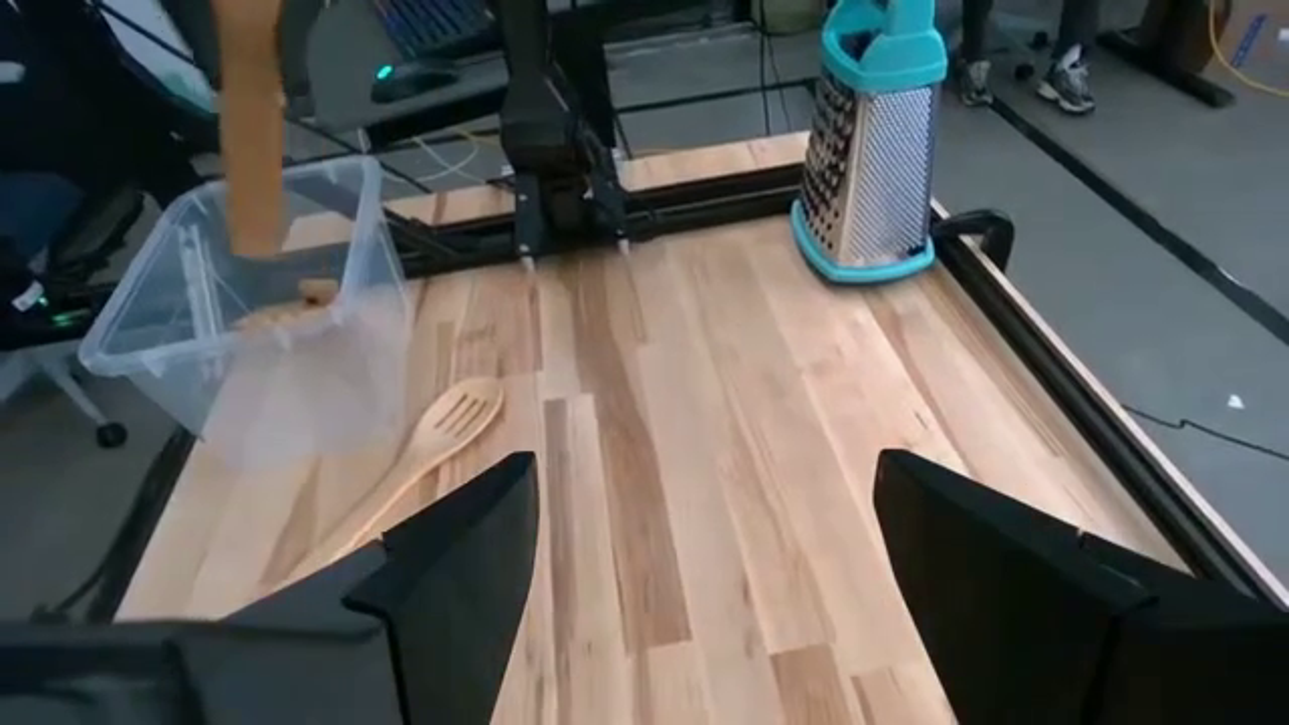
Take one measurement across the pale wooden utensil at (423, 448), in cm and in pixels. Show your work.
Real span ~ 21.7 cm
Opposite edges: (292, 570), (496, 381)
Apparent span = sqrt((496 - 292)**2 + (570 - 381)**2) = 278 px
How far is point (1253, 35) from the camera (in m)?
2.76
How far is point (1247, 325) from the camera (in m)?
1.77
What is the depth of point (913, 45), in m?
0.49
